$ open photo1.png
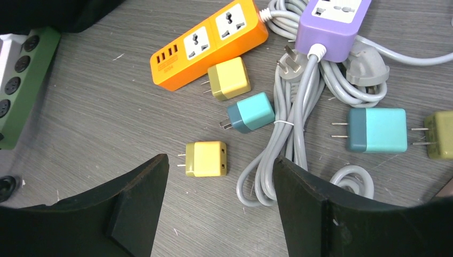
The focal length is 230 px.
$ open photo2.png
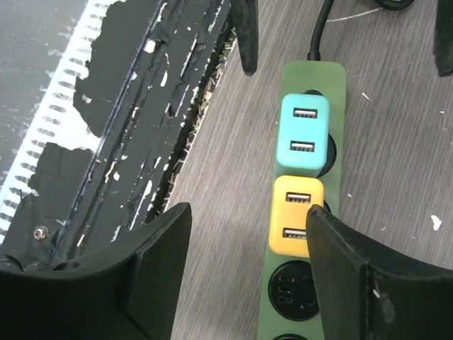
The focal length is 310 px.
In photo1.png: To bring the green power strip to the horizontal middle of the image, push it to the right.
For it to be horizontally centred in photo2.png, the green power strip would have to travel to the left.
